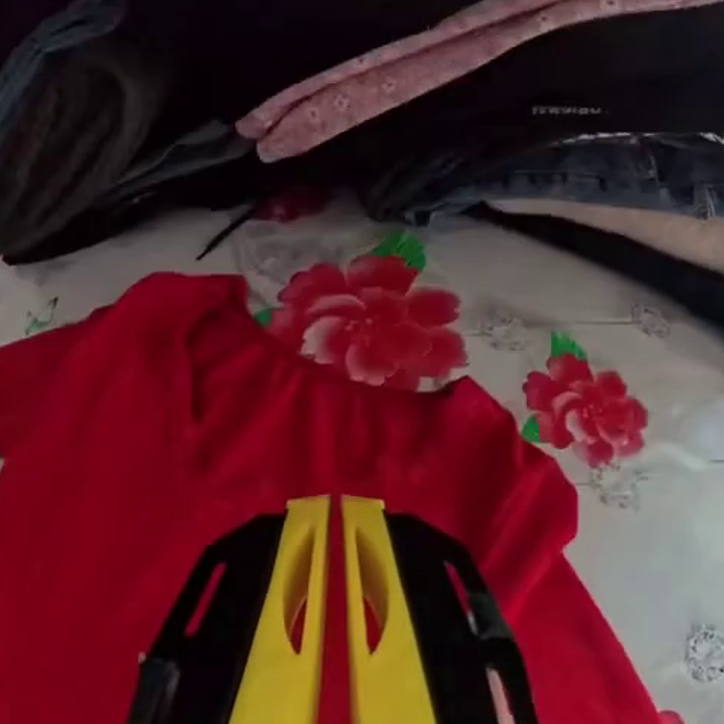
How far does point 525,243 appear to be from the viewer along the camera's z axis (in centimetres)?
34.3

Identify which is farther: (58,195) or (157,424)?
(58,195)

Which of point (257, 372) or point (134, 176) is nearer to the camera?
point (257, 372)

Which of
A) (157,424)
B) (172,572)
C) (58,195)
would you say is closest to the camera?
(172,572)

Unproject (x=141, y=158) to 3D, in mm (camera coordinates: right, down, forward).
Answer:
(-198, -211, 371)

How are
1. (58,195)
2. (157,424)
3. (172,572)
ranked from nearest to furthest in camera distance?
1. (172,572)
2. (157,424)
3. (58,195)

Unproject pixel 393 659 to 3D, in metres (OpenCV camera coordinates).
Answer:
(0.007, 0.050, 0.061)

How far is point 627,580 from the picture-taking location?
0.186 metres

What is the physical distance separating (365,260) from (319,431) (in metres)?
0.155

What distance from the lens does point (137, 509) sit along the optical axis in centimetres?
22.7

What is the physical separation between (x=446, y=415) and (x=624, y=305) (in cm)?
17.5

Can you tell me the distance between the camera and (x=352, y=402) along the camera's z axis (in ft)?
0.863

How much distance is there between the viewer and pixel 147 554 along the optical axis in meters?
0.209

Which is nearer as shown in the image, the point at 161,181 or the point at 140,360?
the point at 140,360

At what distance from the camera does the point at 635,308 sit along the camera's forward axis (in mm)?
297

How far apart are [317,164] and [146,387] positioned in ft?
0.689

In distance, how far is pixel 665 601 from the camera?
6.95 inches

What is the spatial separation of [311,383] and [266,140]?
0.187 metres

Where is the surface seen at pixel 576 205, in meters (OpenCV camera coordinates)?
(0.153, -0.122, 0.295)

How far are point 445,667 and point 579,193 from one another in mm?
297

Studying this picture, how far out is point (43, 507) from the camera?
231 mm

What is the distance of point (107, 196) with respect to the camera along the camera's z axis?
40.2 cm

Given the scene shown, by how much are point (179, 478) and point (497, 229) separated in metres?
0.310
